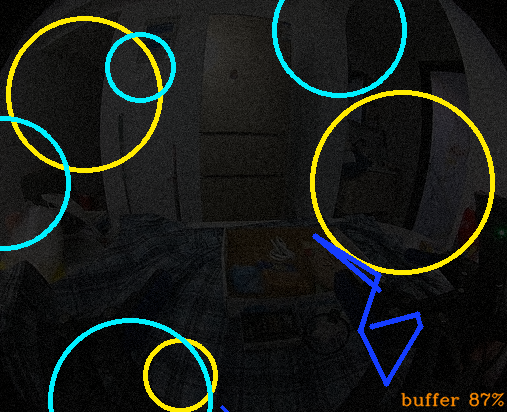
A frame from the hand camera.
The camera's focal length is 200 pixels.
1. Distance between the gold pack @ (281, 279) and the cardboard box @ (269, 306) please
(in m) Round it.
My estimate is 0.04 m.
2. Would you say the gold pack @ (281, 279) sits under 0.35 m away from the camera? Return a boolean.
True
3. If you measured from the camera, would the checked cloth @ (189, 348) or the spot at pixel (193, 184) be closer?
The nearer one is the checked cloth @ (189, 348).
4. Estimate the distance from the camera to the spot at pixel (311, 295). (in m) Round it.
The camera is 0.22 m from the spot at pixel (311, 295).
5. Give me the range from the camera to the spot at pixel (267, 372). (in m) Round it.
Close to 0.15 m.
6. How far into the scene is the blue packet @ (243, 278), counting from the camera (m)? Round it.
Somewhere near 0.27 m.
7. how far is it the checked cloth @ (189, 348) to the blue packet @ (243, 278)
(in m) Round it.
Close to 0.13 m.
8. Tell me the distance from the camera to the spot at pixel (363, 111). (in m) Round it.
The spot at pixel (363, 111) sits about 1.64 m away.
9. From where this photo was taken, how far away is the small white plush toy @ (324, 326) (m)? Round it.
The depth is 0.19 m.
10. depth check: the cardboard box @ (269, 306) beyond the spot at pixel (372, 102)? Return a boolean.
False
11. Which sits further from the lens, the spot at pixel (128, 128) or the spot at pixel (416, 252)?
the spot at pixel (128, 128)
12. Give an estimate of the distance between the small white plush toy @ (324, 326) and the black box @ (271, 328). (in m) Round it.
Looks like 0.06 m.
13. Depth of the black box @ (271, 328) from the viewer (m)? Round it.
About 0.19 m from the camera.
